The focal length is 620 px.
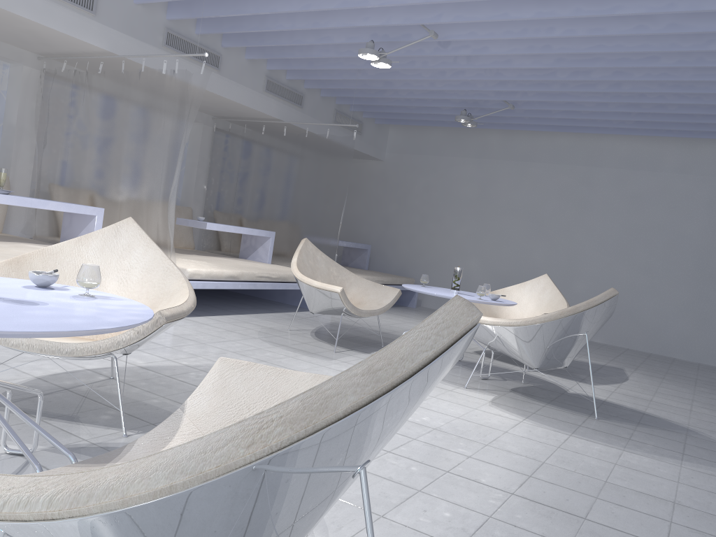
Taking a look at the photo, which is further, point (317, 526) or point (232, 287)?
point (232, 287)

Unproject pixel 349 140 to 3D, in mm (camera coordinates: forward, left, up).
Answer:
(6464, 91, 1338)

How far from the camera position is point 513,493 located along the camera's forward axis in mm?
2215

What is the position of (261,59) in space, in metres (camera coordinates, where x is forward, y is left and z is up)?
(6.53, 1.01, 2.21)

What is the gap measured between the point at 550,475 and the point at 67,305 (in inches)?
74.8

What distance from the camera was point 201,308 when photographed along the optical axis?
17.9 ft

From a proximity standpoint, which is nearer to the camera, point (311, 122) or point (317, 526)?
point (317, 526)

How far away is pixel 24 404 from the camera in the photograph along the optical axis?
7.77 ft

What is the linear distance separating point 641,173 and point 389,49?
3.75 m

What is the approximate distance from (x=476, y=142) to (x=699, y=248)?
10.0 feet

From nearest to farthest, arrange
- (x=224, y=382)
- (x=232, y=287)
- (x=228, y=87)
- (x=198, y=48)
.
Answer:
(x=224, y=382)
(x=232, y=287)
(x=198, y=48)
(x=228, y=87)

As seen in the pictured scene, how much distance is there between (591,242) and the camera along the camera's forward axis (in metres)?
7.68

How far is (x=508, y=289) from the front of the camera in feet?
18.2

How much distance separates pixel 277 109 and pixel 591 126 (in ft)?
11.6

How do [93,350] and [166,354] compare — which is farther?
[166,354]

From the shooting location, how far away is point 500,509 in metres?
2.06

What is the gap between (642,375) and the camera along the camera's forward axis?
17.9 feet

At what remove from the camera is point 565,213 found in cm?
785

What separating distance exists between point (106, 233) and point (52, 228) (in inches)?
119

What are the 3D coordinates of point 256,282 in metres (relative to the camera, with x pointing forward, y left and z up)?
(5.42, 0.89, -0.13)

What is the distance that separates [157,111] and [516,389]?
3.35 meters

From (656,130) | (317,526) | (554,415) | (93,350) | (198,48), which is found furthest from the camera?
(656,130)

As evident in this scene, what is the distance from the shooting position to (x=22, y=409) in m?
2.32
